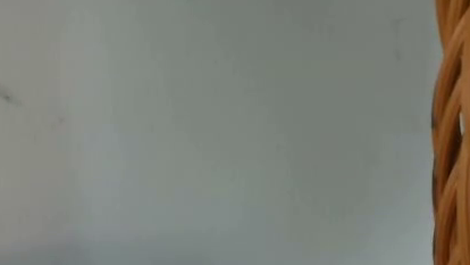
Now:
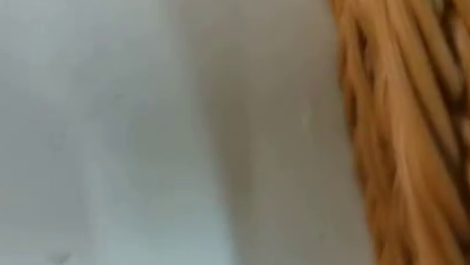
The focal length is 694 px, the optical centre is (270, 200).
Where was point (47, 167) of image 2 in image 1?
out of view
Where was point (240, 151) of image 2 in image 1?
out of view
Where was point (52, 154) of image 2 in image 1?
out of view
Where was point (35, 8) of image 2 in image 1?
out of view
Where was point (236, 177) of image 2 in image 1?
out of view
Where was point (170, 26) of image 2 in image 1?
out of view
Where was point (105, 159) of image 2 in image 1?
out of view
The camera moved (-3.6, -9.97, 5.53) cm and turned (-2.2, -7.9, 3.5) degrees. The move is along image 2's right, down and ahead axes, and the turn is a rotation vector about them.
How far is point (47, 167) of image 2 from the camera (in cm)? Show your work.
Match in image 1: out of view, so can't triangulate
Depth by eye ~ 15.1 cm
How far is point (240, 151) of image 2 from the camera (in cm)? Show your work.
Match in image 1: out of view, so can't triangulate
Depth by eye ~ 16.9 cm
